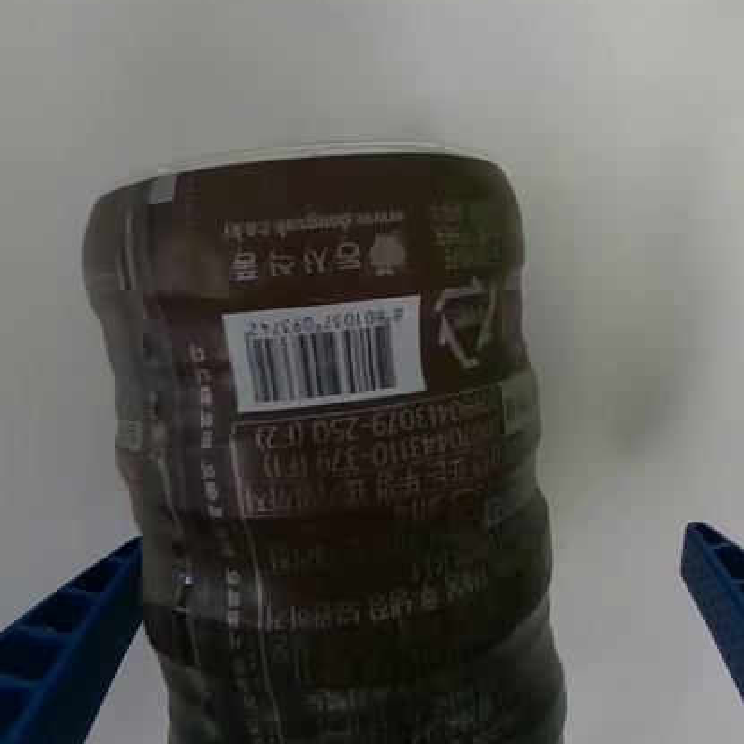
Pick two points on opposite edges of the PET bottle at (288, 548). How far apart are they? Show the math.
Real size ≈ 6.0 cm
Edge pixels: (144, 562), (547, 525)
Size in the image = √((547 - 144)² + (562 - 525)²) = 405 px
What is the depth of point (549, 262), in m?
0.163
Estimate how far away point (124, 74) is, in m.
0.146
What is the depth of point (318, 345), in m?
0.086
